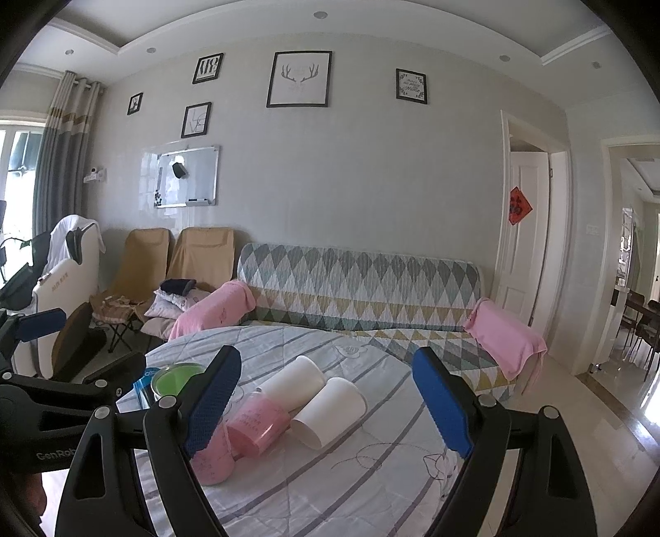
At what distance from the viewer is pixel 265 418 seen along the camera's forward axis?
0.868 ft

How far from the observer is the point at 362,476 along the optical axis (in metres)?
0.232

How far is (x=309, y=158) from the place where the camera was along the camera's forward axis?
1.508 metres

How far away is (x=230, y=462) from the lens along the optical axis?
21.7 centimetres

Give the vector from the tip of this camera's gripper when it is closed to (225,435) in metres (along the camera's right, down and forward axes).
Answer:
(-0.107, 0.123, 0.089)

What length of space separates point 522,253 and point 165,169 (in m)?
3.380

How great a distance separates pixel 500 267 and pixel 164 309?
7.650ft

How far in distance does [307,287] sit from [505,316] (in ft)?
3.834

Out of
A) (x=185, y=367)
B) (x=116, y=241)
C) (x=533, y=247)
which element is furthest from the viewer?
(x=533, y=247)

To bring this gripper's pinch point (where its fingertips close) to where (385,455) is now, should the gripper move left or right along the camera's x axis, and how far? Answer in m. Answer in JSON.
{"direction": "right", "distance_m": 0.075}

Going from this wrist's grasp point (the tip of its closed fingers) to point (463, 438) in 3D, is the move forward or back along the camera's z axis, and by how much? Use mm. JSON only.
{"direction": "back", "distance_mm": 64}

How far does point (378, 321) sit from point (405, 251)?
1.670 feet

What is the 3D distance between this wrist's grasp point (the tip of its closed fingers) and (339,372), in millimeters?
347

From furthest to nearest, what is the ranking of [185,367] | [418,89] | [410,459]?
[418,89] → [410,459] → [185,367]

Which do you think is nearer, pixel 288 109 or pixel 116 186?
pixel 288 109

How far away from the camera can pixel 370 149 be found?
147.6 cm

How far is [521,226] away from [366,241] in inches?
73.04

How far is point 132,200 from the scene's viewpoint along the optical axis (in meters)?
1.602

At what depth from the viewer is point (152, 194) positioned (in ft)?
5.212

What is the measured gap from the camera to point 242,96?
139.7cm

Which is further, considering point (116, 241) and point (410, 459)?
point (116, 241)

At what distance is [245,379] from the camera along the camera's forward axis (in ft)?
1.336

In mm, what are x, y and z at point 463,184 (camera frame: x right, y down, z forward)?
(956, -686, 1492)

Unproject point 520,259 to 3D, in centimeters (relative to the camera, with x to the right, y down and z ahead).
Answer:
(203.7, -25.0, 208.5)

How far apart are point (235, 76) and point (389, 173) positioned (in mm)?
1383

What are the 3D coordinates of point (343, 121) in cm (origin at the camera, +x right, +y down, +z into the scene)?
(11.7, -107.0, 143.5)

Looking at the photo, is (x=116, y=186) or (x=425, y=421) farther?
(x=116, y=186)
